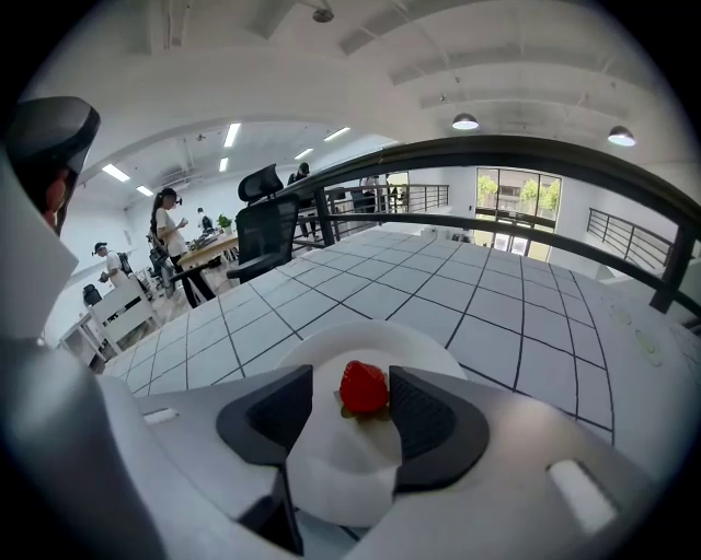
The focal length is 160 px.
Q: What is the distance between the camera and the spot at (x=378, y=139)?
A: 4.07 m
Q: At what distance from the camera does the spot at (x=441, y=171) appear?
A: 4.75 m
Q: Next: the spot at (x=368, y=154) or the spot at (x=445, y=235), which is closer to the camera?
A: The spot at (x=368, y=154)
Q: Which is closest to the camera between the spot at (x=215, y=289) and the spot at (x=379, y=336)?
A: The spot at (x=379, y=336)
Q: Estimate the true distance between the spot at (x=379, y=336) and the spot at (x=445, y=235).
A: 6.69 m
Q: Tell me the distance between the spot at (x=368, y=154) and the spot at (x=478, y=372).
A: 0.67 m
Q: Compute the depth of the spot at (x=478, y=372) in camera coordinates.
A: 0.10 m
